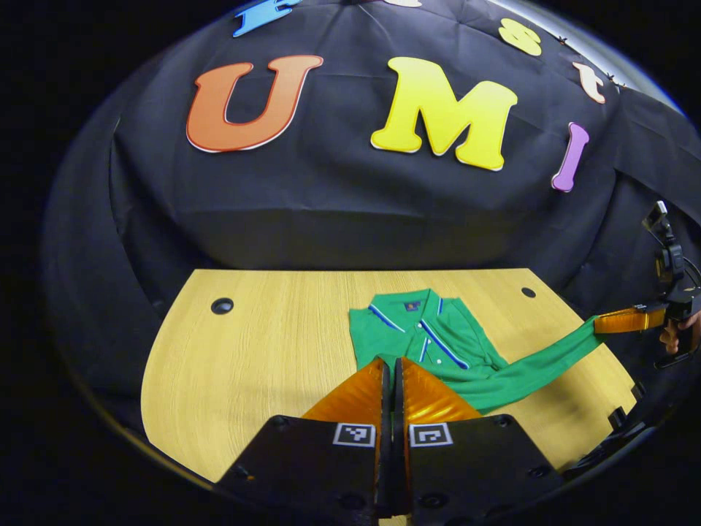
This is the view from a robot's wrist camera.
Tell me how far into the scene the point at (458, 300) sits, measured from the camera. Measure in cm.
around 49.1 centimeters
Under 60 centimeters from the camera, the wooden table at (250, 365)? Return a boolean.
true
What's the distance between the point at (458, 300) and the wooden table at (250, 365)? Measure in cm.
around 45.9 centimeters
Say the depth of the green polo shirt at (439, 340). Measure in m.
around 0.378 meters
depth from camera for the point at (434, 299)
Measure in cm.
around 49.7 centimeters
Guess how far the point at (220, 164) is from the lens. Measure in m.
around 0.417 meters
